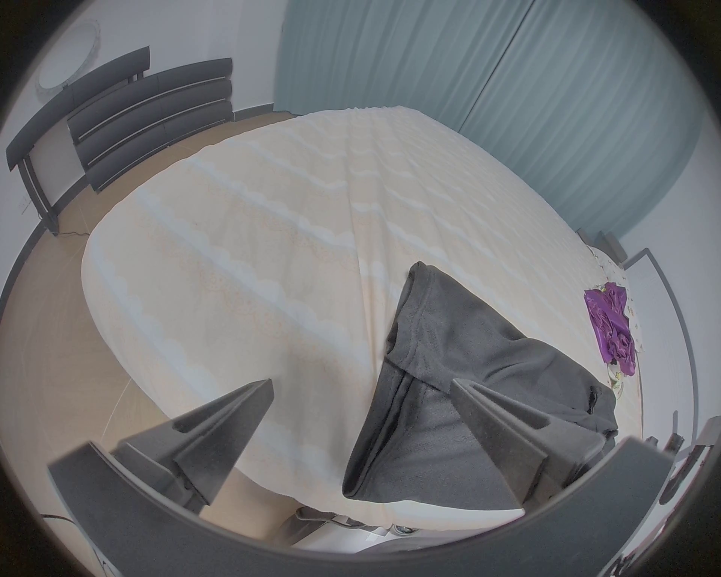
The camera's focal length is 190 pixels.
The estimated distance from the surface at [213, 178] to the surface at [323, 414] is 25.5 cm.
The camera depth at the surface at [403, 291] is 16.6 cm.
In camera coordinates, the surface at [375, 349] has a depth of 13.5 cm.
Along the camera's viewing axis, the surface at [323, 414] is 10.7 cm out.
